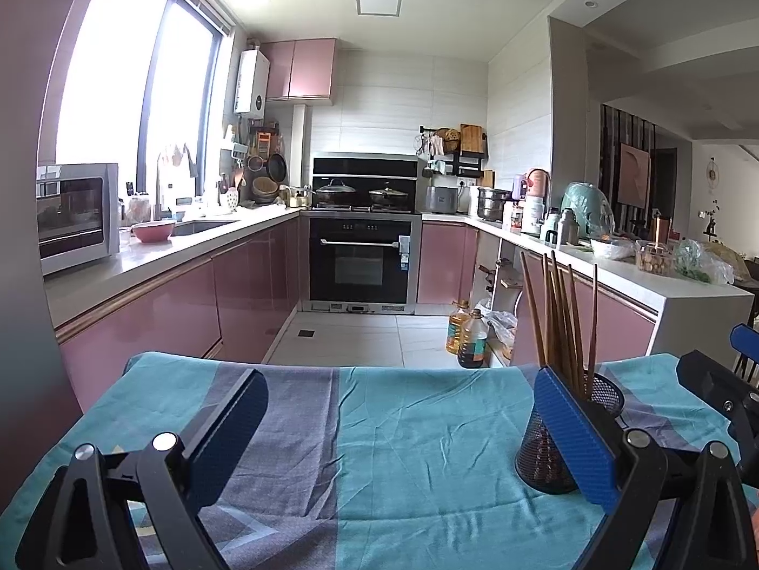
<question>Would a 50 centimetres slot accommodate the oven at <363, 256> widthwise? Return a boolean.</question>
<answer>False</answer>
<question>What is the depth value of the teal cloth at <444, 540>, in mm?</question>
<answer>205 millimetres</answer>
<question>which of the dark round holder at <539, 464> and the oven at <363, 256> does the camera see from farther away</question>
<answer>The oven</answer>
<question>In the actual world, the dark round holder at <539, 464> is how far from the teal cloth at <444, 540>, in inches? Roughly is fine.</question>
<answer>5 inches</answer>
